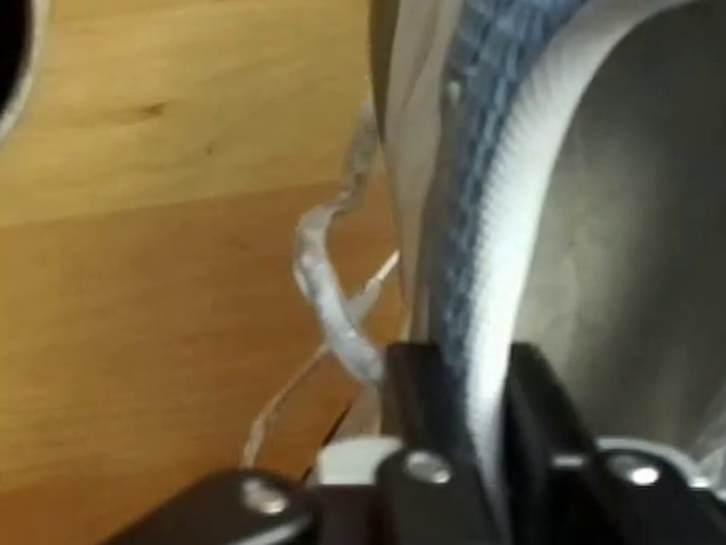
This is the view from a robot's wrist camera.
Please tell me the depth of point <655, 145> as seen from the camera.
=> 19.2 centimetres
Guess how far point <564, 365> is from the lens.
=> 20.3 centimetres
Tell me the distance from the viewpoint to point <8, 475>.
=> 33.6 centimetres
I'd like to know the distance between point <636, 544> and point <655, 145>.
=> 9.3 centimetres
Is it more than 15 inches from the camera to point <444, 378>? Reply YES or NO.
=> NO
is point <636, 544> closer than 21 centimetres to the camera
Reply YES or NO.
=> YES
